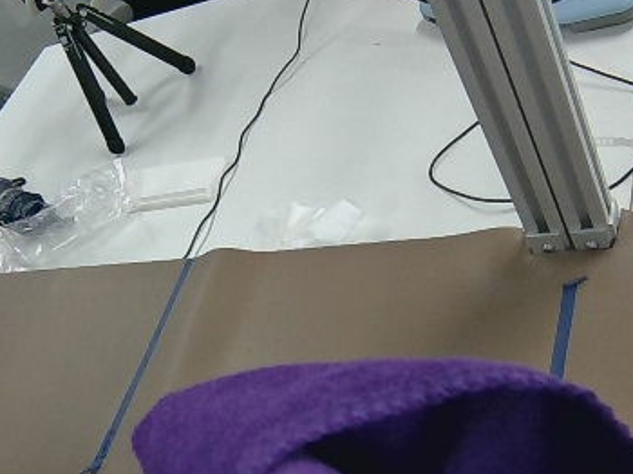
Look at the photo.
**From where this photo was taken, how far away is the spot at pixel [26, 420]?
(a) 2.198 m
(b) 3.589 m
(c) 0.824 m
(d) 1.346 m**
(c) 0.824 m

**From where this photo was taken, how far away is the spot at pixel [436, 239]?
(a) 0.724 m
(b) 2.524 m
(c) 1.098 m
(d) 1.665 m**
(a) 0.724 m

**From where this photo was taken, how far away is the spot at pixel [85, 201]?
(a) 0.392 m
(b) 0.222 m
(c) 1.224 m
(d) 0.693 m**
(c) 1.224 m

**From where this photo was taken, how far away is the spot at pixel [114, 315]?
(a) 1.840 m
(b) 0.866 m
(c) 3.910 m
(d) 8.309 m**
(b) 0.866 m

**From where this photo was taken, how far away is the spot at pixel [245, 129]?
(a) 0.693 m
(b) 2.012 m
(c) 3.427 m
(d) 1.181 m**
(d) 1.181 m

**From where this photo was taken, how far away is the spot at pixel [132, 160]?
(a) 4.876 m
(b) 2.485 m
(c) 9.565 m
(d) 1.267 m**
(d) 1.267 m

